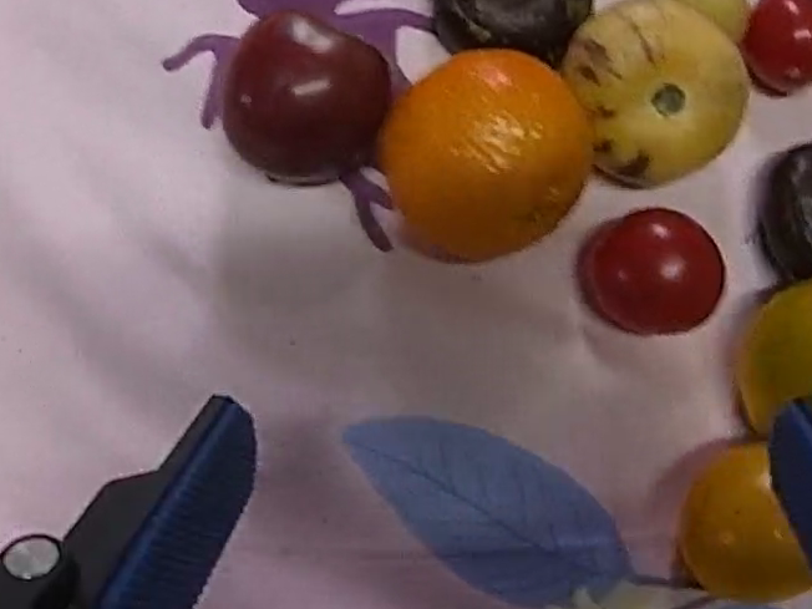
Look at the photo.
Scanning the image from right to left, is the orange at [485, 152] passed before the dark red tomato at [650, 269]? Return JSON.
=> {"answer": "no"}
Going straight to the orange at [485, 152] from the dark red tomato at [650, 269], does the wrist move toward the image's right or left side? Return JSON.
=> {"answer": "left"}
